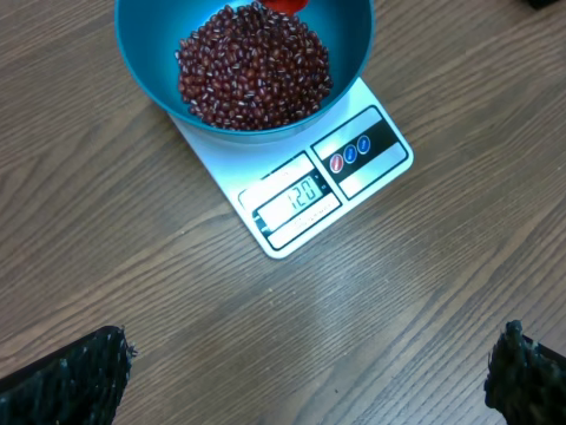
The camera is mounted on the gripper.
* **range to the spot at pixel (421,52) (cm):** 35.6
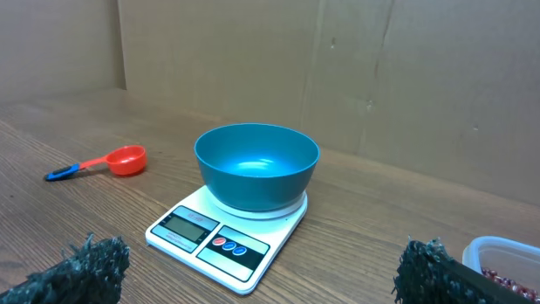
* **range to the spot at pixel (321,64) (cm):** 60.9
